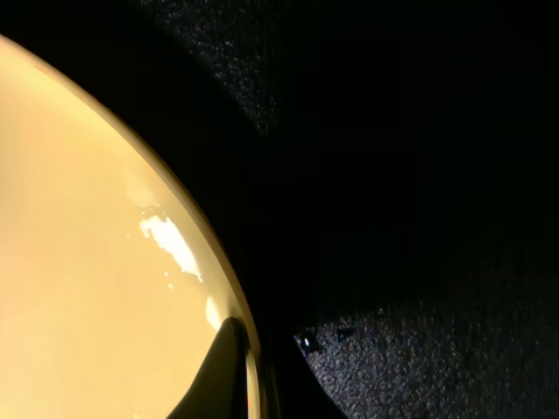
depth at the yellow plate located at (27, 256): 10.6 cm
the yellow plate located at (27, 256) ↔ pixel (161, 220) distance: 4.8 cm
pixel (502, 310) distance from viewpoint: 9.4 cm
